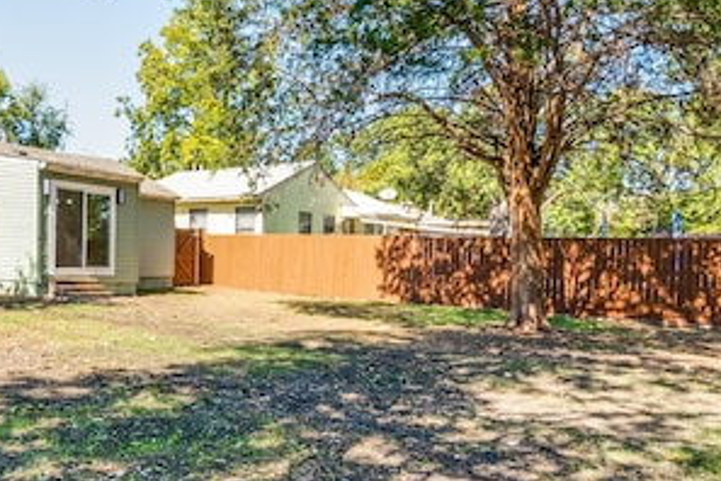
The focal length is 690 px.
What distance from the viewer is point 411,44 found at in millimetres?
8020

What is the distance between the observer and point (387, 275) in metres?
16.9

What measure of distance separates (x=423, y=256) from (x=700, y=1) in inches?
338

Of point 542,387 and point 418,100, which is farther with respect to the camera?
point 418,100

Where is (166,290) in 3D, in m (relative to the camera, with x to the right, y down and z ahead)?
(-5.04, 1.28, 17.05)

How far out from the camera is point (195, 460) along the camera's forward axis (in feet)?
13.2

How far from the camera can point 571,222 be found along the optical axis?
1210 inches

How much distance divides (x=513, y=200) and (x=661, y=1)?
380 cm

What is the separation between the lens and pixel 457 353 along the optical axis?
8962mm

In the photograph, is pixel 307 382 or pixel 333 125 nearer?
pixel 307 382

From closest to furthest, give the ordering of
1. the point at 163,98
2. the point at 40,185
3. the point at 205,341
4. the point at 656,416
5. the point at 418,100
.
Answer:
the point at 656,416, the point at 205,341, the point at 418,100, the point at 40,185, the point at 163,98

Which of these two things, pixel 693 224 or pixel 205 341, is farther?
pixel 693 224

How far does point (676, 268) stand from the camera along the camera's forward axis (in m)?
13.6

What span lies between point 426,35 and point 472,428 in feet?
14.6

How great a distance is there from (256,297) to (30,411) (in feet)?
38.6

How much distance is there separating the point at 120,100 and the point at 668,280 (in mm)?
23256

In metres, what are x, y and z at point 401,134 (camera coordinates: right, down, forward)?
(0.65, -1.93, 13.01)

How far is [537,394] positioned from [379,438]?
90.0 inches

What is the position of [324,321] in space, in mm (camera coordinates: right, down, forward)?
(-709, 1425, 12057)

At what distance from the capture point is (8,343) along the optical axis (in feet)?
24.5

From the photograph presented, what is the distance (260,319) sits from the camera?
12.0m

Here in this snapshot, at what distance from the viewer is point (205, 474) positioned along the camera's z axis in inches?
149

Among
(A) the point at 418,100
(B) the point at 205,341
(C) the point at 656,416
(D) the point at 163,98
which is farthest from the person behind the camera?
(D) the point at 163,98
